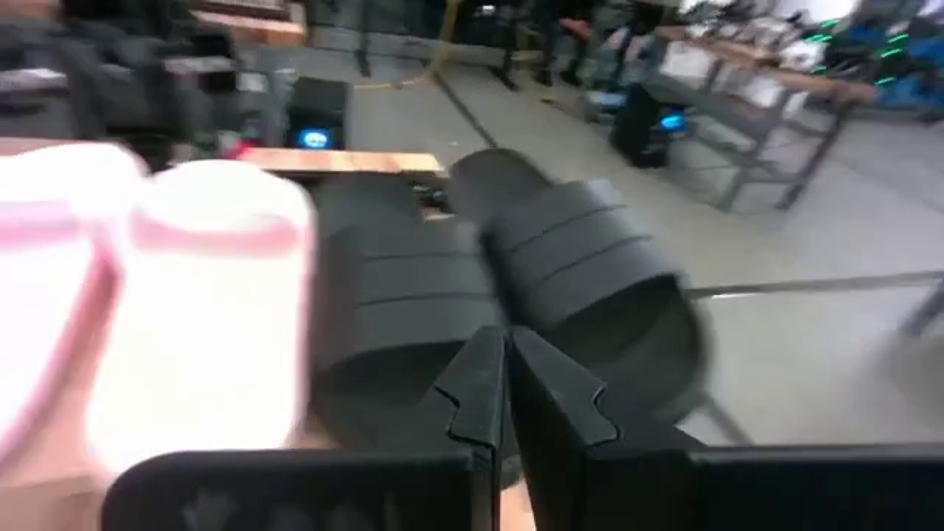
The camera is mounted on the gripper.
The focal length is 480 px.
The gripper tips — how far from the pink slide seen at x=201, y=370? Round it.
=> Close to 16 cm.
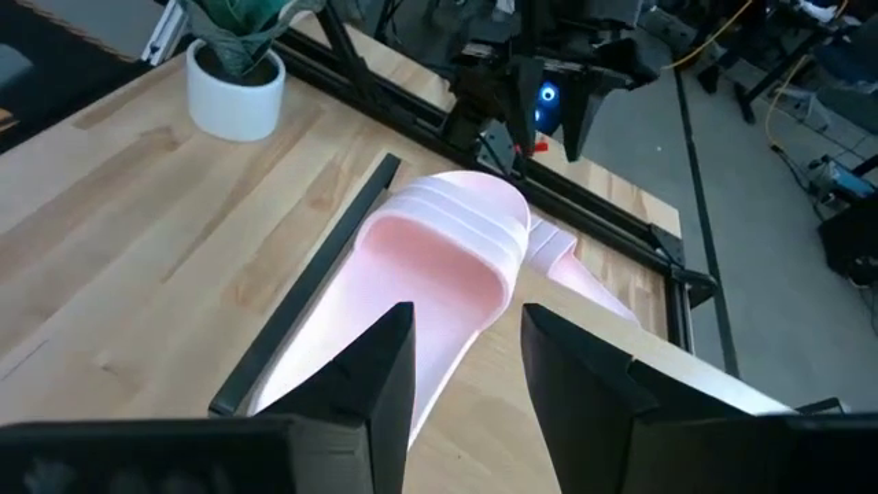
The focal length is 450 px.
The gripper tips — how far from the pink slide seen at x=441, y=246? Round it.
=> Close to 15 cm.
